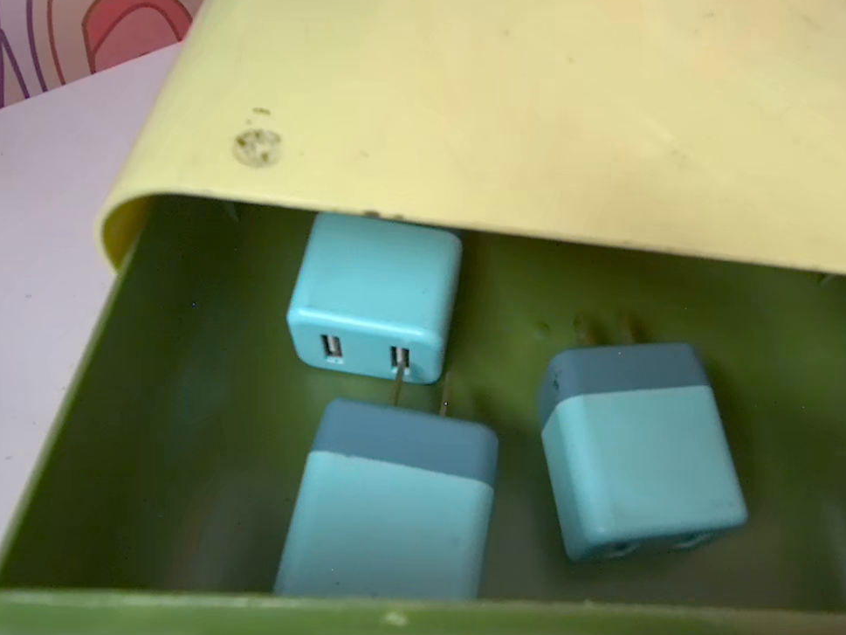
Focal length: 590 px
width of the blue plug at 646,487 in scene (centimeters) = 4.0
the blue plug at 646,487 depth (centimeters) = 12.5
